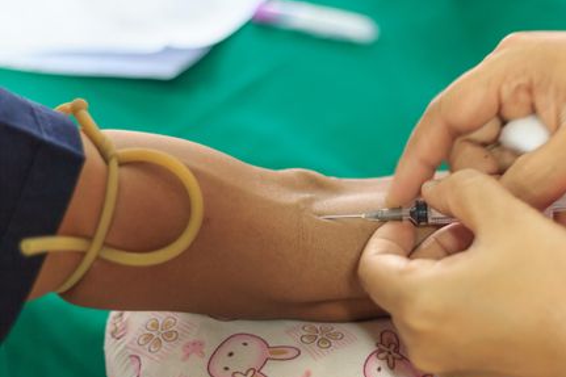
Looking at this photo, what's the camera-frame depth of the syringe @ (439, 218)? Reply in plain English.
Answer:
The depth of the syringe @ (439, 218) is 52 cm.
